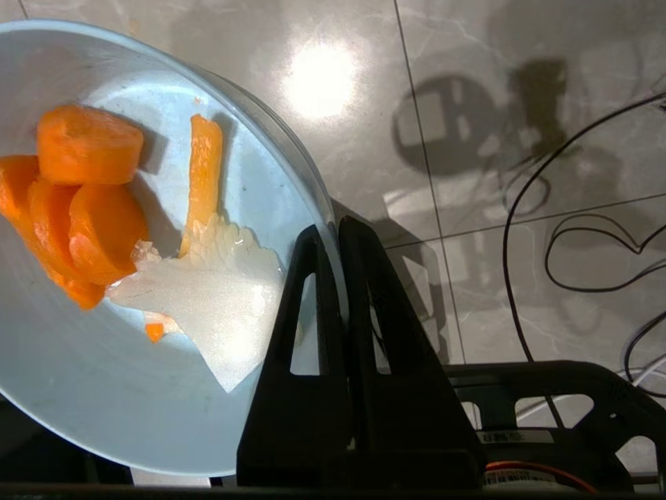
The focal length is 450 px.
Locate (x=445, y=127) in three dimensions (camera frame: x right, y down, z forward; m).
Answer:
(0.174, -0.191, 0.714)

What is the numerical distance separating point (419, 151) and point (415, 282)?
0.760 ft

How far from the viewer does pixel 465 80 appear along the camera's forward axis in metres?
0.688

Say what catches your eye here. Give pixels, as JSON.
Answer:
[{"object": "dish", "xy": [28, 362]}]

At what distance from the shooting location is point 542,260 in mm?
771

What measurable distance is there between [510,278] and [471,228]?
114 millimetres

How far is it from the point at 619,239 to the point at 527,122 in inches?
9.56

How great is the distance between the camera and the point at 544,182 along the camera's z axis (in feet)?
2.382

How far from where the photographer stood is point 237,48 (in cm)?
71.0

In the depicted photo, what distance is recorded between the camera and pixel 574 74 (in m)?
0.669

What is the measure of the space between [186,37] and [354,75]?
0.923ft

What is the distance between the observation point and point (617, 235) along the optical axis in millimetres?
742

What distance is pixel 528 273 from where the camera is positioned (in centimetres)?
78.2

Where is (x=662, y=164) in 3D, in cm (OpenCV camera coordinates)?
(48.7, -12.7, 69.9)

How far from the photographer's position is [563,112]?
68.8 cm
